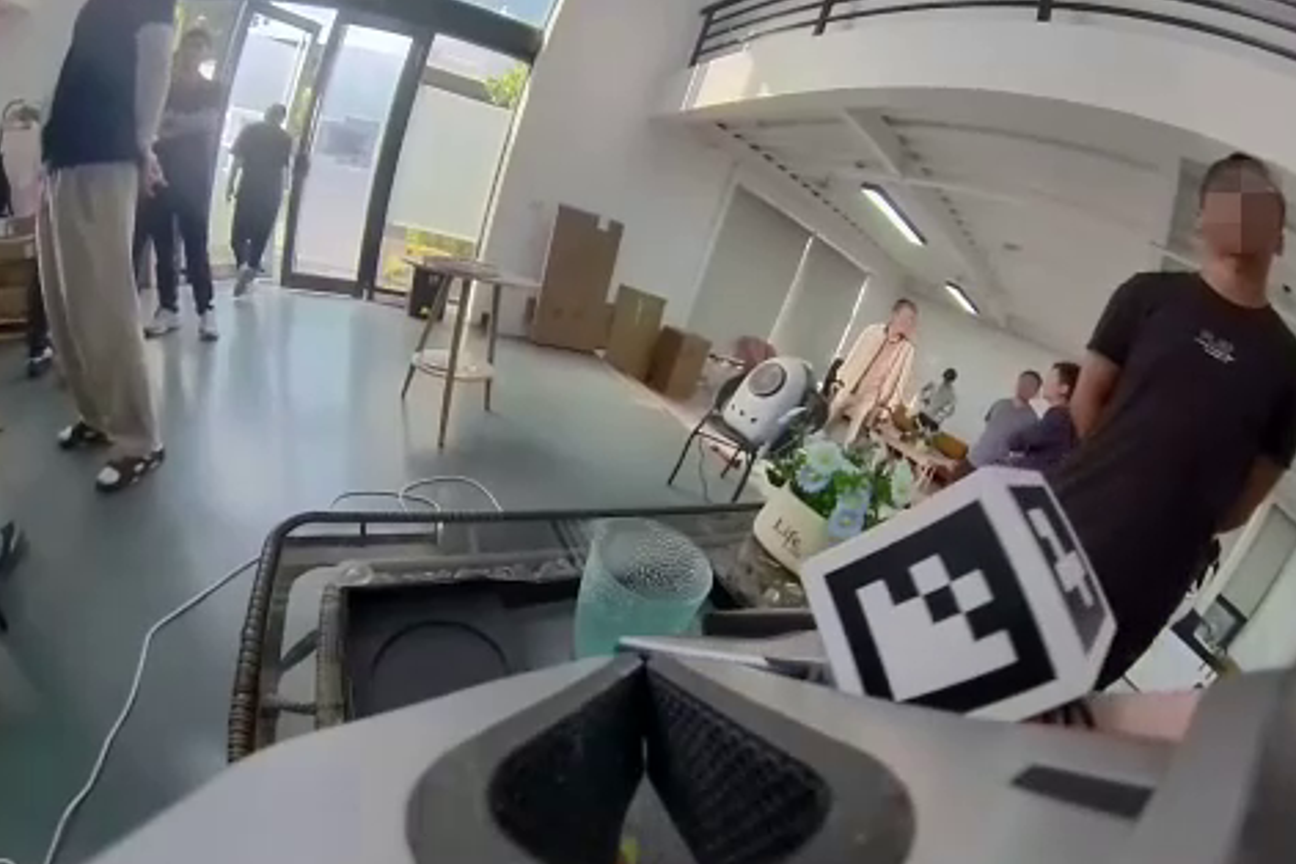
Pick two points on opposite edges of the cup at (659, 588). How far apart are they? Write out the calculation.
Physical size: about 8.0 cm
Endpoints: (579, 588), (711, 588)
Size in pixels = 711 - 579 = 132 px
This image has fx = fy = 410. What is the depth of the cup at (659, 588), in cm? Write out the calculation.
Depth = focal length * physical size / size in pixels = 410 * 8.0 / 132 = 24.8 cm
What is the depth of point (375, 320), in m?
2.829
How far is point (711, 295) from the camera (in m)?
4.489
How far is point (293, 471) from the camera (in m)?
1.213
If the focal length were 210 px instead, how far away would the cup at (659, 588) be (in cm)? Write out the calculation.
Depth = focal length * physical size / size in pixels = 210 * 8.0 / 132 = 12.7 cm
